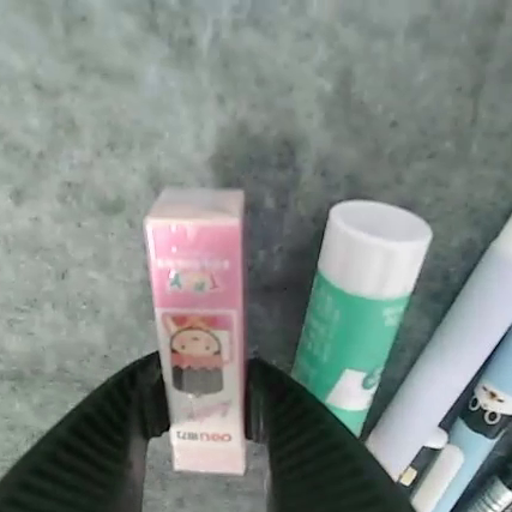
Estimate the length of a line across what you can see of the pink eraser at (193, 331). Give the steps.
Physical size ≈ 1.8 cm
Edges: (156, 332), (245, 331)
Apparent size = √((245 − 156)² + (332 − 331)²) = 89 px
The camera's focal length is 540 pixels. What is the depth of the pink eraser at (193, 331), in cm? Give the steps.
Depth = focal length × physical size / apparent size = 540 × 1.8 / 89 = 10.9 cm
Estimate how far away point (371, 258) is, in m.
0.10
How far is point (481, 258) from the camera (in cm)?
12.2
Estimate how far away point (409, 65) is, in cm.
10.5
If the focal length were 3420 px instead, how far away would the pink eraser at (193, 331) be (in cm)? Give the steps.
Depth = focal length × physical size / apparent size = 3420 × 1.8 / 89 = 69.2 cm
